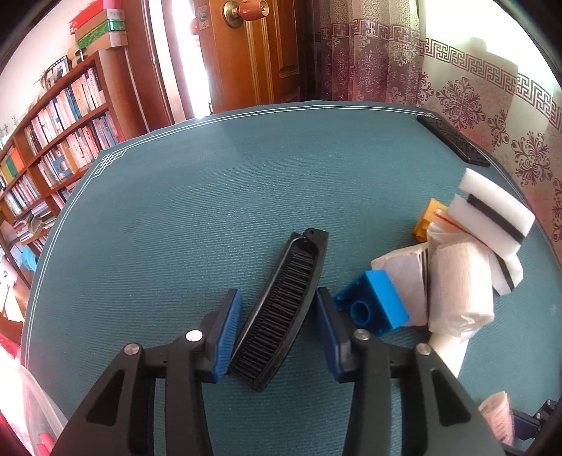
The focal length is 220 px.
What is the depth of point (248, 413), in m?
0.087
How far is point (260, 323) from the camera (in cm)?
10.9
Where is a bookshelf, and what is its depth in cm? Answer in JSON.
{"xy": [112, 119], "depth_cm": 59.5}
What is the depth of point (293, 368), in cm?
10.2
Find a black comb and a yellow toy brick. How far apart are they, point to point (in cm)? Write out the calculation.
Black comb: pixel (272, 327), depth ≈ 10.7 cm
Yellow toy brick: pixel (420, 232), depth ≈ 13.7 cm
Offset in the image plane ≈ 12.3 cm
Depth offset = 13.7 - 10.7 = 3.0 cm
Total distance = √(offset in the image plane² + depth offset²) = √(12.3² + 3.0²) = 12.7 cm
